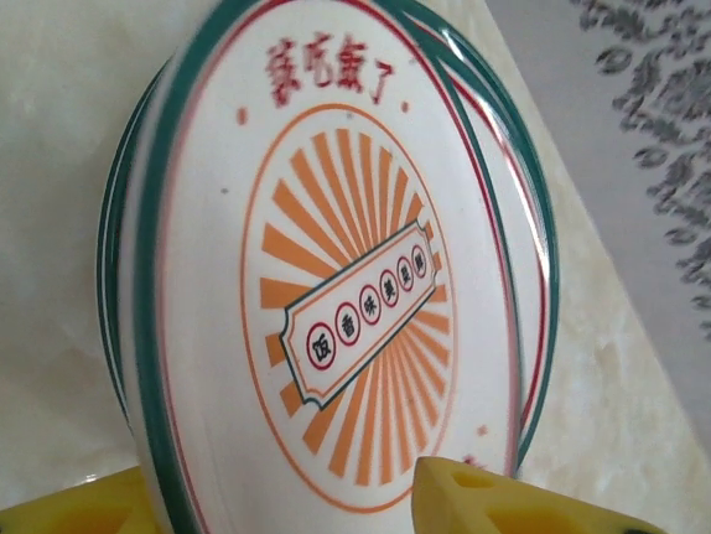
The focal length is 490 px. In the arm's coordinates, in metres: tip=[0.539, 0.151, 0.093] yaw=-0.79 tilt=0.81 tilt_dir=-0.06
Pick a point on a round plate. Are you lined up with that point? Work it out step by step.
Round plate: at (508, 149)
Going straight down, the gripper lands at: (164, 419)
Gap right in the image ~ 0.119 m
Gap up in the image ~ 0.099 m
Image right, in the arm's axes = (cos(yaw), sin(yaw)) = (cos(-0.79), sin(-0.79)) = (0.704, -0.710)
Image up, in the arm's axes = (-sin(yaw), cos(yaw)) = (0.710, 0.704)
Move = gap right * image right + gap up * image up = 0.119 * (0.704, -0.710) + 0.099 * (0.710, 0.704) = (0.154, -0.015) m
New position = tip + move = (0.539, 0.151) + (0.154, -0.015) = (0.693, 0.136) m
Length of the move = sqrt(0.154**2 + (-0.015)**2) = 0.155 m
Lined up (within 0.02 m)? 0.155 >= 0.02, so no
